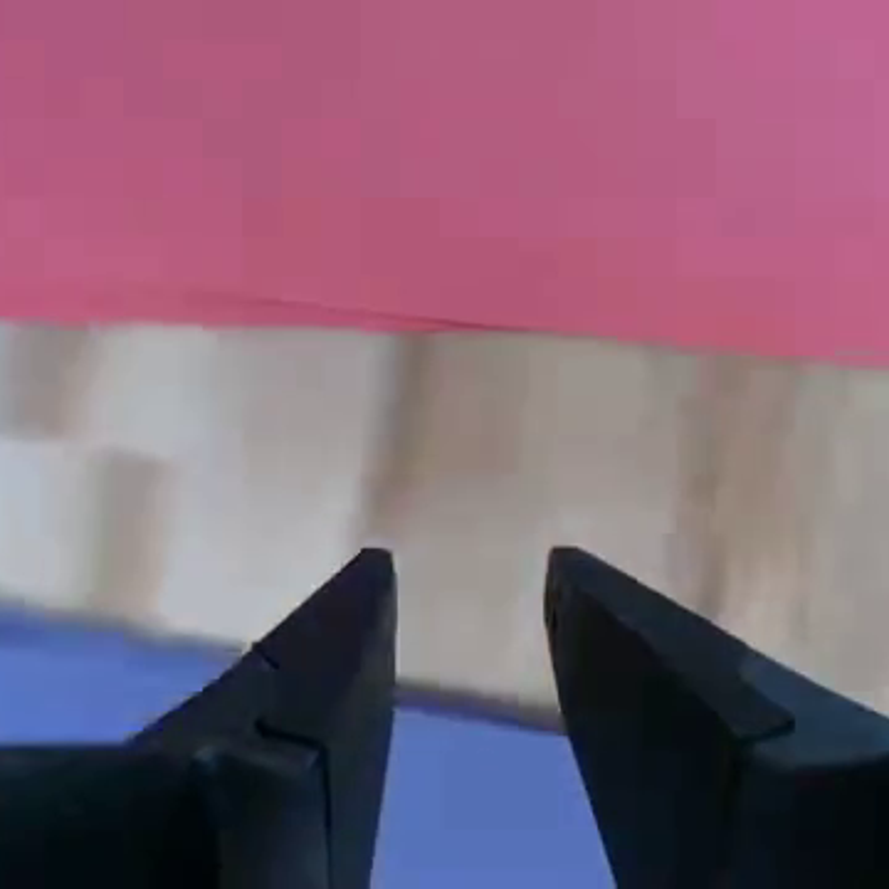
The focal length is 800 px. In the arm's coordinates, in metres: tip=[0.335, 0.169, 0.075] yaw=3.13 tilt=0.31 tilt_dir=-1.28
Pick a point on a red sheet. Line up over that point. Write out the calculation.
Red sheet: at (840, 181)
Going straight down, the gripper lands at: (483, 520)
Error right in the picture ≈ 0.074 m
Error up in the picture ≈ 0.071 m
Picture right, in the arm's axes = (cos(yaw), sin(yaw)) = (cos(3.13), sin(3.13)) = (-1.000, 0.012)
Picture up, in the arm's axes = (-sin(yaw), cos(yaw)) = (-0.012, -1.000)
Move = error right · picture right + error up · picture up = 0.074 · (-1.000, 0.012) + 0.071 · (-0.012, -1.000) = (-0.075, -0.070) m
Target = tip + move = (0.335, 0.169) + (-0.075, -0.070) = (0.260, 0.099) m
Distance to move = √((-0.075)² + (-0.070)²) = 0.103 m
Already lined up (within 0.02 m)? 0.103 ≥ 0.02, so no
